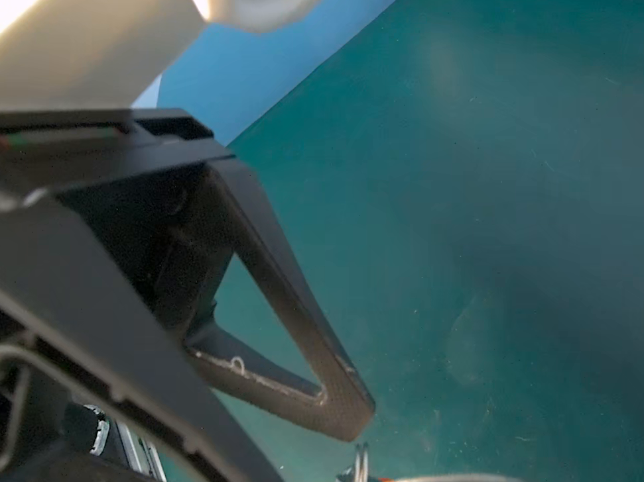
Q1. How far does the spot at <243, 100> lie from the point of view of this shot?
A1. approximately 27.4 in

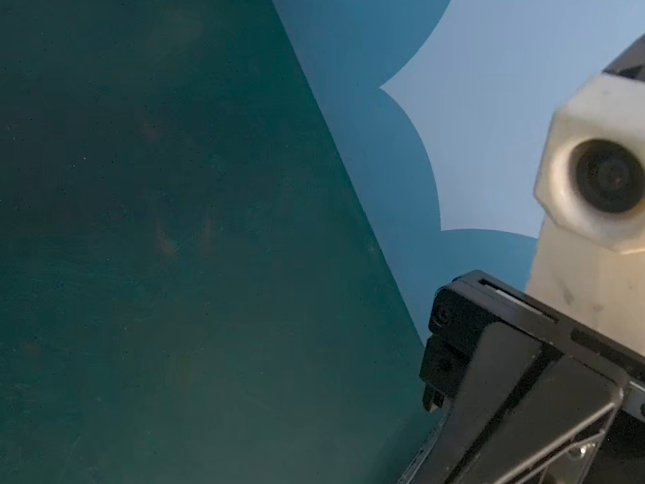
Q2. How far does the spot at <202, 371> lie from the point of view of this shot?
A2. approximately 17.0 in

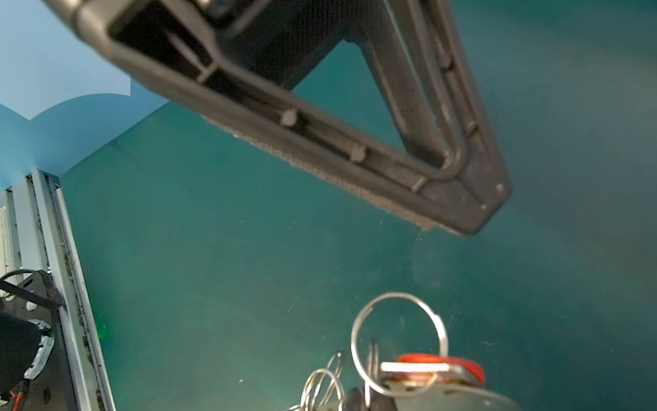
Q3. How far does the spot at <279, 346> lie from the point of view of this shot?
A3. approximately 12.3 in

